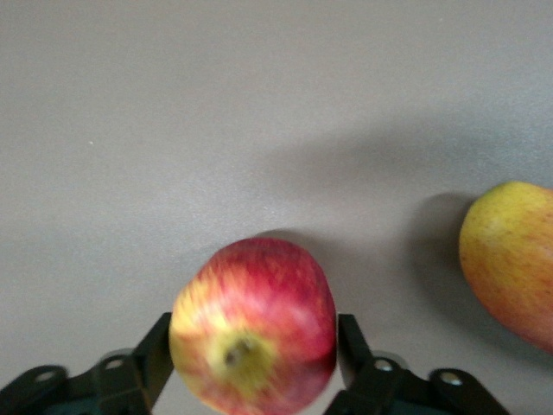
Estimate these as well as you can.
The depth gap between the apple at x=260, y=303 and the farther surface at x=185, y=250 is 71 mm.
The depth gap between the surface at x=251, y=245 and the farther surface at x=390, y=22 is 25 mm.
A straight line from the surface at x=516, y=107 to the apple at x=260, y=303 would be 155 mm long.
